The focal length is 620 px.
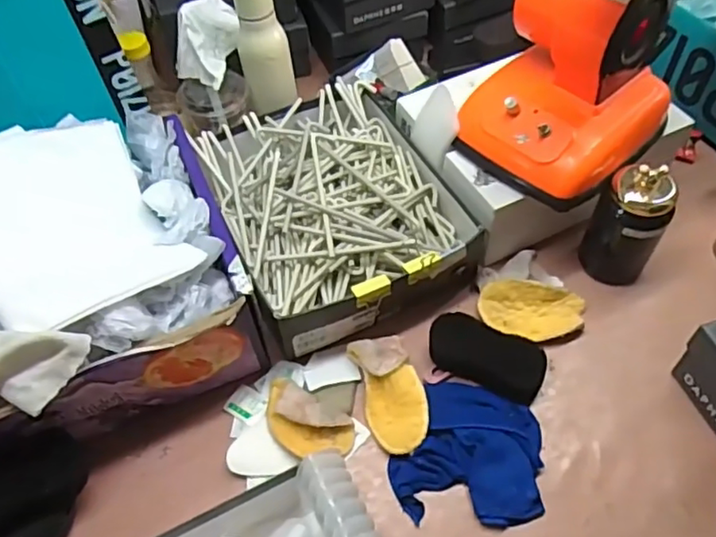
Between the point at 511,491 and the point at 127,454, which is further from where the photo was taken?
the point at 127,454

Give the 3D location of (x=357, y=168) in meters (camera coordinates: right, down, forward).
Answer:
(-0.001, -0.129, 0.799)

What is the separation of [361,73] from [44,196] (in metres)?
0.520

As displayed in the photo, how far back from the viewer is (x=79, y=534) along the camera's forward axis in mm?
614

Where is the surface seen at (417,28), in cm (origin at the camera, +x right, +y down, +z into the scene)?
(9.3, -37.4, 96.6)

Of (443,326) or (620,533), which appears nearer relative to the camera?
(620,533)

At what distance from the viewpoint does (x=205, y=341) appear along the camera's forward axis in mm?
612

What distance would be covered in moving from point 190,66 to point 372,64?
29.5 cm

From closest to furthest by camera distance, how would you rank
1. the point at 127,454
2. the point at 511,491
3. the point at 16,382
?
the point at 16,382, the point at 511,491, the point at 127,454

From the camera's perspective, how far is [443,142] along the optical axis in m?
0.744

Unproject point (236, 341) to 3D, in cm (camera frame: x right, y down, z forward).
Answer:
(-12.5, 7.4, 63.5)

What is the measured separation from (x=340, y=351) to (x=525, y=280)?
0.233 meters

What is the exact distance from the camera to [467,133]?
71.6cm

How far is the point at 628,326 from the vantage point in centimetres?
71.6

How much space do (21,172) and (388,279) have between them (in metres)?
0.395

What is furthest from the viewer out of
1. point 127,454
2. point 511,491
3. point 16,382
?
point 127,454

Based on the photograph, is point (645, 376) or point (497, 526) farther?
point (645, 376)

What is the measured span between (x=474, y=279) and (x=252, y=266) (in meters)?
0.265

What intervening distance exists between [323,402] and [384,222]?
8.78 inches

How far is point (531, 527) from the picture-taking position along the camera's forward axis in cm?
59.5

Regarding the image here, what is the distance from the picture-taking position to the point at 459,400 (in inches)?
25.55

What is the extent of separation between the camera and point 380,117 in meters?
0.840

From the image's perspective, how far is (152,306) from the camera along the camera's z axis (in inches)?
24.88
